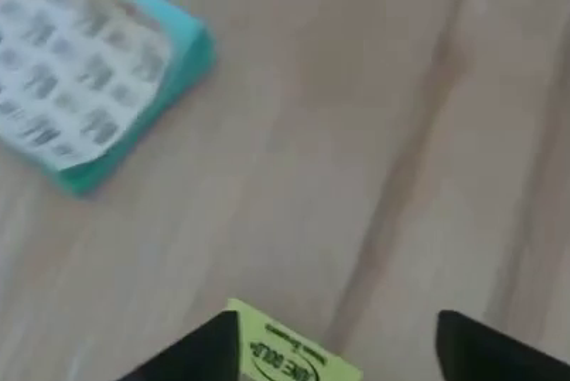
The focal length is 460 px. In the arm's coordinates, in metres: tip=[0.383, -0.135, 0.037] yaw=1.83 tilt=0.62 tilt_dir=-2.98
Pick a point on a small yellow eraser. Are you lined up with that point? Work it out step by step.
Small yellow eraser: at (306, 376)
Going straight down, the gripper lands at: (322, 345)
Error right in the image: about -0.006 m
Error up in the image: about -0.010 m
Image right, in the arm's axes = (cos(yaw), sin(yaw)) = (cos(1.83), sin(1.83)) = (-0.256, 0.967)
Image up, in the arm's axes = (-sin(yaw), cos(yaw)) = (-0.967, -0.256)
Move = error right * image right + error up * image up = -0.006 * (-0.256, 0.967) + (-0.010) * (-0.967, -0.256) = (0.011, -0.003) m
New position = tip + move = (0.383, -0.135) + (0.011, -0.003) = (0.394, -0.138) m
Length of the move = sqrt(0.011^2 + (-0.003)^2) = 0.011 m
Lined up (within 0.02 m)? 0.011 < 0.02, so yes
